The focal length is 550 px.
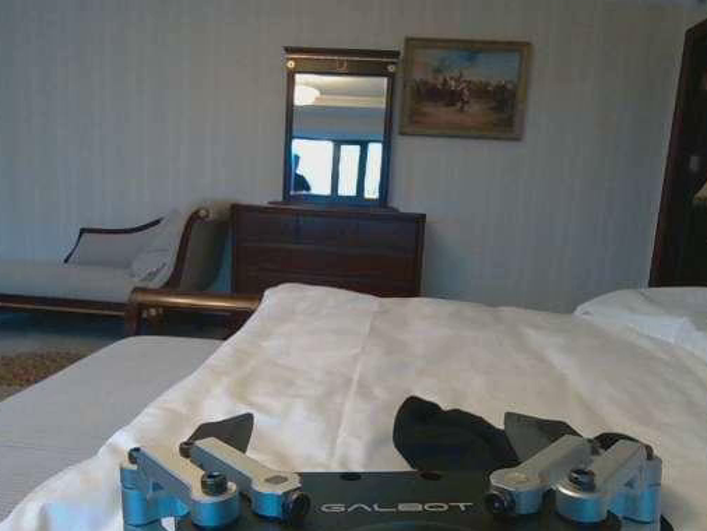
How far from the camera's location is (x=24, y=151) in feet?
12.62

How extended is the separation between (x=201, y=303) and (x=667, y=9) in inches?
136.62

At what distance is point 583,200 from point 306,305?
275.9cm

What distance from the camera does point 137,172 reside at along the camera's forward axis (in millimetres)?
3817

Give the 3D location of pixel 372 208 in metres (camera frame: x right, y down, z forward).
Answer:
(0.119, -0.355, 3.506)

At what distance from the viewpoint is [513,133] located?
3.66 meters

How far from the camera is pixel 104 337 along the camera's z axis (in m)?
3.34

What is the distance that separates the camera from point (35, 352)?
9.766 feet

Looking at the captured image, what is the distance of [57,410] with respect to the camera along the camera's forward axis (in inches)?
45.09

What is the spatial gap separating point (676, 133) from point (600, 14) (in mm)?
895

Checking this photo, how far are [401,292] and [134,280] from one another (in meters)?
1.58

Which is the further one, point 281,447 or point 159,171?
point 159,171

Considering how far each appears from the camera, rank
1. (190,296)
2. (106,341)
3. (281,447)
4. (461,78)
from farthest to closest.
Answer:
(461,78) > (106,341) > (190,296) > (281,447)

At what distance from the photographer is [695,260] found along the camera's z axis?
346.8 centimetres

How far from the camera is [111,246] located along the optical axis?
3735 millimetres

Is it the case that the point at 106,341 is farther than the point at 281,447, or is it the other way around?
the point at 106,341

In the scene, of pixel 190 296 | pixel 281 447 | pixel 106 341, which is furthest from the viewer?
pixel 106 341

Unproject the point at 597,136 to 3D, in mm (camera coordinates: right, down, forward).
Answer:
(1591, -842, 3640)

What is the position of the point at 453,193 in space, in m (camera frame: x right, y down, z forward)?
(0.668, -0.479, 3.723)

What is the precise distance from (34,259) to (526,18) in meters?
3.73

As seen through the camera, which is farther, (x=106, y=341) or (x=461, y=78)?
(x=461, y=78)

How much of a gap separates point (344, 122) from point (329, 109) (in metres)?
0.13

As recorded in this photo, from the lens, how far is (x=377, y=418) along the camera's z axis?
2.426ft
